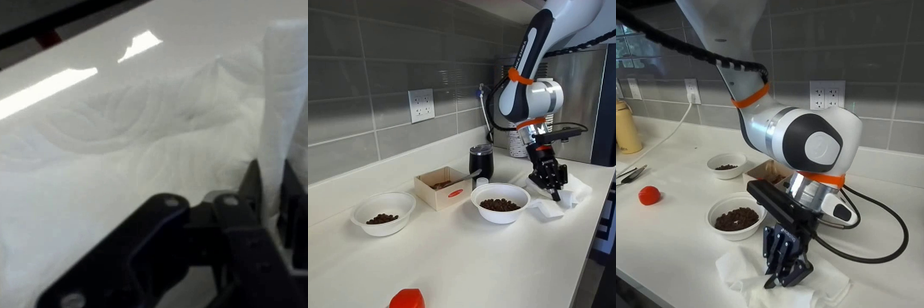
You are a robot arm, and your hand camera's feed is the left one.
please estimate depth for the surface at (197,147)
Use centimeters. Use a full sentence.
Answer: The surface at (197,147) is at a depth of 17.1 centimeters.
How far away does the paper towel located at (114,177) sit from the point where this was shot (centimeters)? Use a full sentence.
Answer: The paper towel located at (114,177) is at a depth of 17.6 centimeters.
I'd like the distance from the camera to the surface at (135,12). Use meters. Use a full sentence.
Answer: The estimated depth of the surface at (135,12) from the camera is 0.197 meters.
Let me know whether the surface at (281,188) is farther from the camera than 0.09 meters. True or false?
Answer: True.
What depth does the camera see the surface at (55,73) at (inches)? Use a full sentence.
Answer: The surface at (55,73) has a depth from the camera of 7.7 inches.
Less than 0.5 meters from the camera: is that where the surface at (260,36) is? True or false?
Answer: True.
